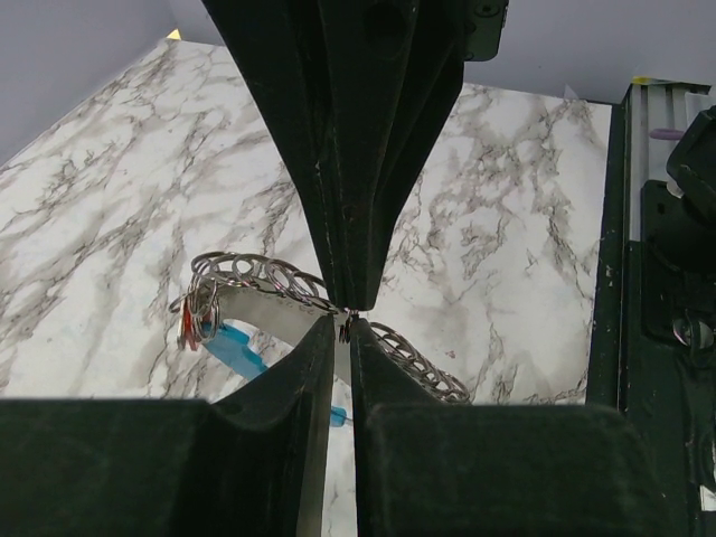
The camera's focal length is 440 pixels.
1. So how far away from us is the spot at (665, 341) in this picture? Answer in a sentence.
It's 364 mm away.
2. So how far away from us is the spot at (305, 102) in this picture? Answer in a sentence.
It's 92 mm away.
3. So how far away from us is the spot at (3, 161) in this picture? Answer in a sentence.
It's 561 mm away.
